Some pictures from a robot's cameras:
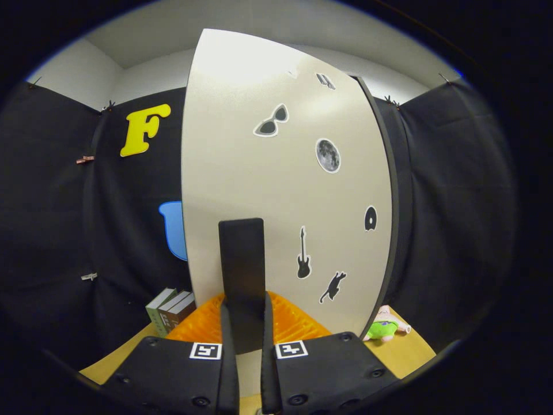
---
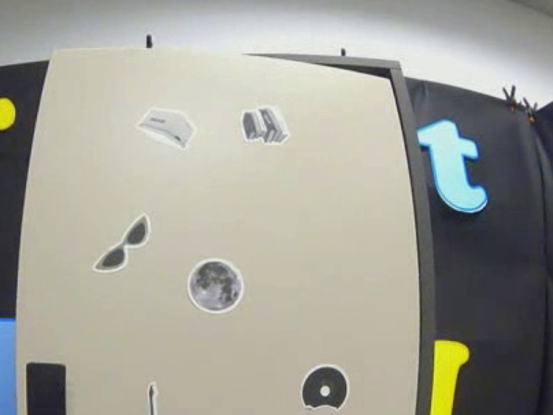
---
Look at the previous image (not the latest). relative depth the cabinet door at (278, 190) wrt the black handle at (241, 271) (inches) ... 1.4
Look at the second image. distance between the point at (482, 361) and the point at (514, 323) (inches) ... 4.8
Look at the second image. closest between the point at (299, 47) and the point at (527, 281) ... point at (527, 281)
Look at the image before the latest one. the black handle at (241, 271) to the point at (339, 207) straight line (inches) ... 4.5
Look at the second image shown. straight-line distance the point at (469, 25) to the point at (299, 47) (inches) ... 32.0
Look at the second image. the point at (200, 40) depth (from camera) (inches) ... 54.5
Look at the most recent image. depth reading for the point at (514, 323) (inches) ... 34.7
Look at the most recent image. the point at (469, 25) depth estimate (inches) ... 63.7
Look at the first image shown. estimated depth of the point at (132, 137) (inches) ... 20.5
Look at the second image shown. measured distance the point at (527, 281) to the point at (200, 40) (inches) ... 48.4
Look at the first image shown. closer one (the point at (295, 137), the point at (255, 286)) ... point at (255, 286)
